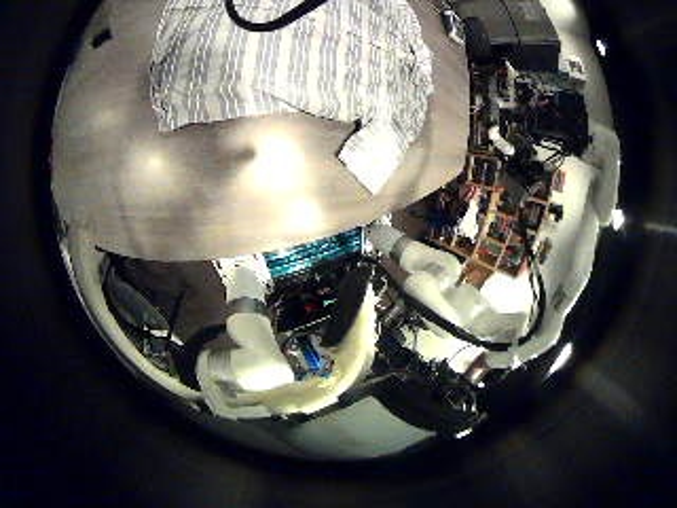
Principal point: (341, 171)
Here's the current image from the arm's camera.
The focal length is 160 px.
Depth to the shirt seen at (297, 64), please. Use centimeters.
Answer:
It's about 25.2 centimeters away.
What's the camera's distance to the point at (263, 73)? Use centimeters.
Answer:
The point at (263, 73) sits about 22.6 centimeters away.
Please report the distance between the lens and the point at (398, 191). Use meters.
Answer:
Looks like 0.461 meters.
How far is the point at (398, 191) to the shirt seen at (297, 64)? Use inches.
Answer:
Roughly 16.3 inches in a straight line.
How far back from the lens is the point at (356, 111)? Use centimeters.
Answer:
Estimated at 31.4 centimeters.
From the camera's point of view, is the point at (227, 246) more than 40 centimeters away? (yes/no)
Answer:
no
